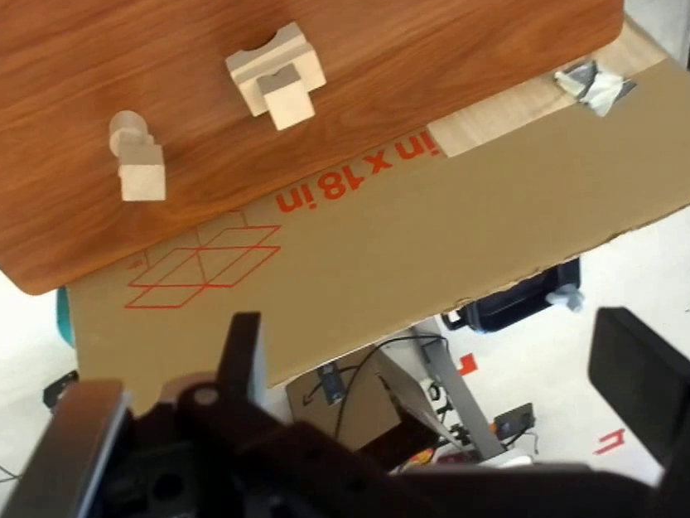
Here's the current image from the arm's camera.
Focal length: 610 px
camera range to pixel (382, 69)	0.50 meters
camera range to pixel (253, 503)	0.09 meters
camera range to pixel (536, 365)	2.15 meters
